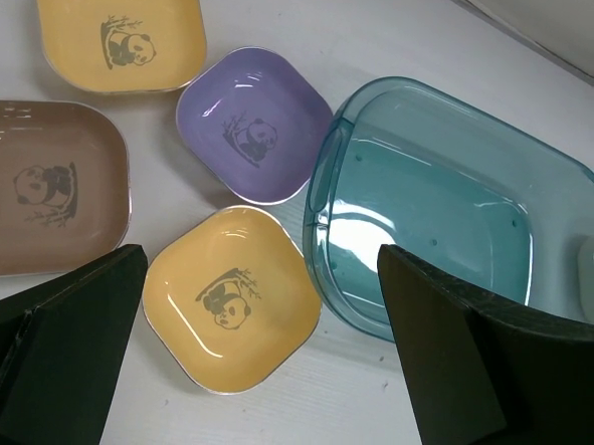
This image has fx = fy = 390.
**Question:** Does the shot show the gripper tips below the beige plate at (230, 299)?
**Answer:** no

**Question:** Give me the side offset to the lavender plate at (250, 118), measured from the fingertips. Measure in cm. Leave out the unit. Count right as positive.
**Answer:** -2

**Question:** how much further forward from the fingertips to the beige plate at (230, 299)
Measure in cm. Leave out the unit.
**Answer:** 9

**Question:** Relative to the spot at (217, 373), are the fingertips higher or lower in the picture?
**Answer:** higher

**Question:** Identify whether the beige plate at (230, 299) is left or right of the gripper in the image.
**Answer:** left

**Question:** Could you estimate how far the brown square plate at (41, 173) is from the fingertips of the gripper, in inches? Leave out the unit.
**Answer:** 11

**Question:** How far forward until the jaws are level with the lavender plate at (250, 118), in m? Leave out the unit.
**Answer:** 0.25

